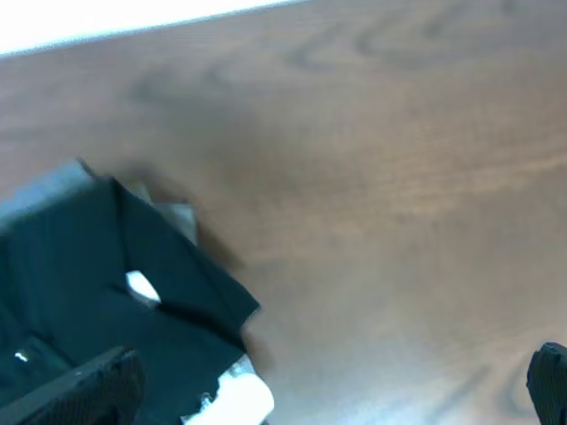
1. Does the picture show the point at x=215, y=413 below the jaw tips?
yes
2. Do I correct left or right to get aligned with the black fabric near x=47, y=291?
left
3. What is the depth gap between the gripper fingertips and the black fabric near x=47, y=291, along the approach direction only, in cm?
15.9
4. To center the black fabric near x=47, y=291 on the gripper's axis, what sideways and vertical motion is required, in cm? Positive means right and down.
[-20.2, 9.4]
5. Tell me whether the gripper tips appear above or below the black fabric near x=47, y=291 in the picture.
below
